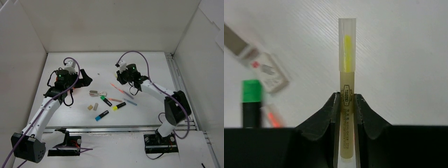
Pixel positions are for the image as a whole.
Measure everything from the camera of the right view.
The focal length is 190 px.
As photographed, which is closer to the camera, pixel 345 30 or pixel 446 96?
pixel 345 30

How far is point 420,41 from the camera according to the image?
268 mm

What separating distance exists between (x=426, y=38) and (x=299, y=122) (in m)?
0.22

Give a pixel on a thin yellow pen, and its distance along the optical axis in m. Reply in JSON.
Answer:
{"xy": [347, 53], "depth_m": 0.133}

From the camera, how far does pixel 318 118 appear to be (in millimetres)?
94

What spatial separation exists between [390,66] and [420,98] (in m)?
0.06

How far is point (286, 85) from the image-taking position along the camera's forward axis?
279 mm

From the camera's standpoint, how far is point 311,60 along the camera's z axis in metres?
0.28

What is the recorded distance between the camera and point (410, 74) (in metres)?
0.27

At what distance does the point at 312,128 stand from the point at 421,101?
22.5 centimetres

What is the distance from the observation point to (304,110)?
27.4 cm

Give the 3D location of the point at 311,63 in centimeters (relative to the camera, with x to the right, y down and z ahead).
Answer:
(-3.5, -3.1, 27.8)

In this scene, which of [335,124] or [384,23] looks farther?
[384,23]

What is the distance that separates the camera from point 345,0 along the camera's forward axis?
0.28 metres

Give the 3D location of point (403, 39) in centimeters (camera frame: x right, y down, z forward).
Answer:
(10.1, -6.7, 27.1)

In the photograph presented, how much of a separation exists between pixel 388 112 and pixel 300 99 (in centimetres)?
12.7

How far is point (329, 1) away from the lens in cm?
28.3
